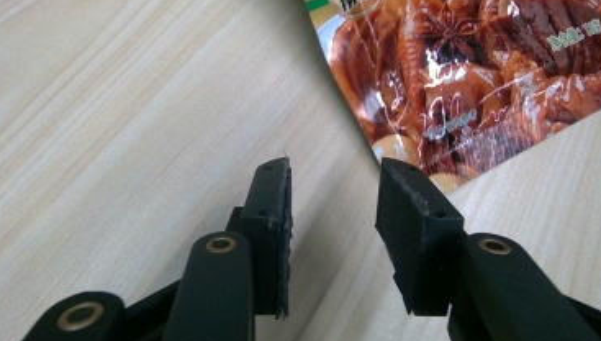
Q1. Camera distance of the pouch near 482,59?
1. 89 millimetres 2. 151 millimetres 3. 257 millimetres 4. 438 millimetres
A1. 2

Q2. What's the camera's distance to the surface at 588,169?
1. 537 millimetres 2. 149 millimetres 3. 283 millimetres 4. 79 millimetres
A2. 2

Q3. Work out how far the surface at 63,84 is from the camera's viewpoint.
1. 260 millimetres 2. 146 millimetres 3. 462 millimetres 4. 82 millimetres
A3. 2

